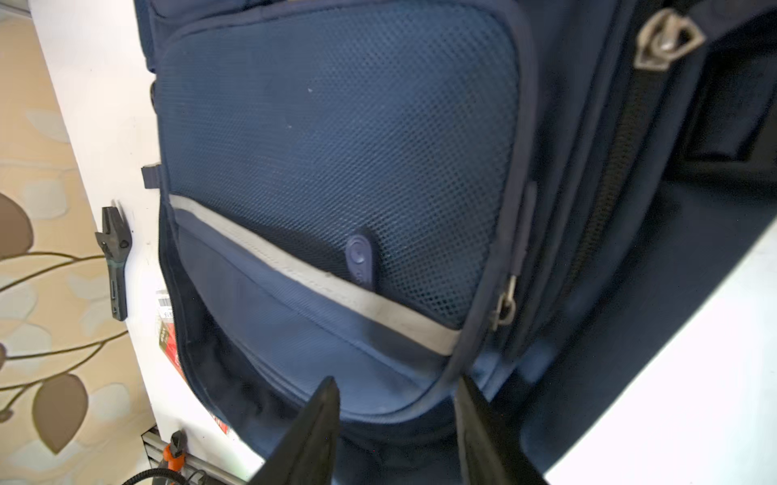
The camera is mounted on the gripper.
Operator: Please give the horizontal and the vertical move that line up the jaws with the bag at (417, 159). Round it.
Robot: Right: 1 cm, then up: 7 cm
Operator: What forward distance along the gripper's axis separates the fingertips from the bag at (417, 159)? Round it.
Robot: 3 cm
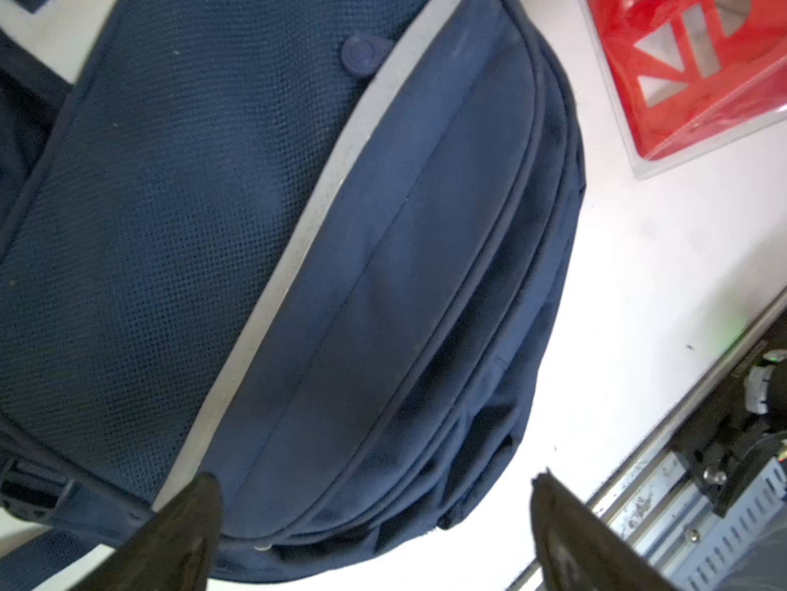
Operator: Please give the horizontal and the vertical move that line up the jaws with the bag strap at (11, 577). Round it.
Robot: Left: 22 cm, then down: 14 cm
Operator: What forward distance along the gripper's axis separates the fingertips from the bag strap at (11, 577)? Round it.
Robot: 5 cm
